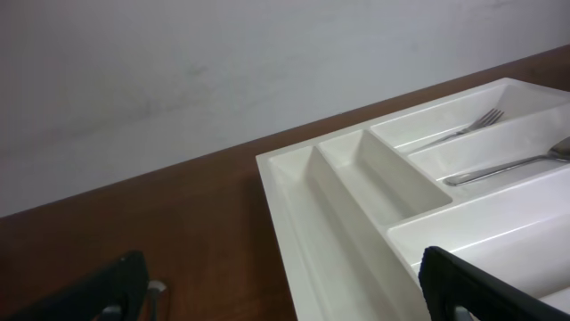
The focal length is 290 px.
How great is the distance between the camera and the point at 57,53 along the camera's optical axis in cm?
48.3

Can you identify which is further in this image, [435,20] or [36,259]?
[435,20]

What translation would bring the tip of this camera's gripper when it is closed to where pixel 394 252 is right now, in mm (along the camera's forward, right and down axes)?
(137, 88, 40)

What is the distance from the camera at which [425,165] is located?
14.43 inches

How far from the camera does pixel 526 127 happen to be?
37.1 cm

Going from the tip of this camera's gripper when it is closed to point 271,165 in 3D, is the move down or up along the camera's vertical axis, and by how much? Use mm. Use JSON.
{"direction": "up", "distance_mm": 28}

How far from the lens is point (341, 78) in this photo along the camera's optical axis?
0.605 metres

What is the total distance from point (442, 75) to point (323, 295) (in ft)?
1.932

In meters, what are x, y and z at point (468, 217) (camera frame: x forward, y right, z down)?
(0.274, 0.174, 0.053)

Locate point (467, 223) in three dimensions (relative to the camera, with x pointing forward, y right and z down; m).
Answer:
(0.277, 0.175, 0.060)

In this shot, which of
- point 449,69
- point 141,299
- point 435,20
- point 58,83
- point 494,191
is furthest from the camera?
point 449,69

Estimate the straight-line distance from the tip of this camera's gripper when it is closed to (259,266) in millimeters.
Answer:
244

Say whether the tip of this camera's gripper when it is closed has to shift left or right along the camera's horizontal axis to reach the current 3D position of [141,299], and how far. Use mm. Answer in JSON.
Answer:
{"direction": "left", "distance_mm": 46}

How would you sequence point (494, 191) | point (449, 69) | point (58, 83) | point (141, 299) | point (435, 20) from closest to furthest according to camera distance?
point (141, 299) < point (494, 191) < point (58, 83) < point (435, 20) < point (449, 69)

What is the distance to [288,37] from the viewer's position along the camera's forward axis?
0.548 m

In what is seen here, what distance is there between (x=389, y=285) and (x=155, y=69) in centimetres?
50.8

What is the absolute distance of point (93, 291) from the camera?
7.0cm

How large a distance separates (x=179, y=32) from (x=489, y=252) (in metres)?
0.548

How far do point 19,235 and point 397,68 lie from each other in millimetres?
797

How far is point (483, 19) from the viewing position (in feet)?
2.007

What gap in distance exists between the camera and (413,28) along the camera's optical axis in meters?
0.591

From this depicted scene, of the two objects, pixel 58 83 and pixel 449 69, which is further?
pixel 449 69

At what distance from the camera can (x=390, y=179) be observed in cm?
38.0

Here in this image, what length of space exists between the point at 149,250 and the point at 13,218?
40.0 centimetres

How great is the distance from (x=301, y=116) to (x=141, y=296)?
0.552m

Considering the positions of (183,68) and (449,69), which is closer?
(183,68)

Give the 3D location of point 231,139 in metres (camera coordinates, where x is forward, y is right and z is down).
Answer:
(0.611, -0.116, -0.046)
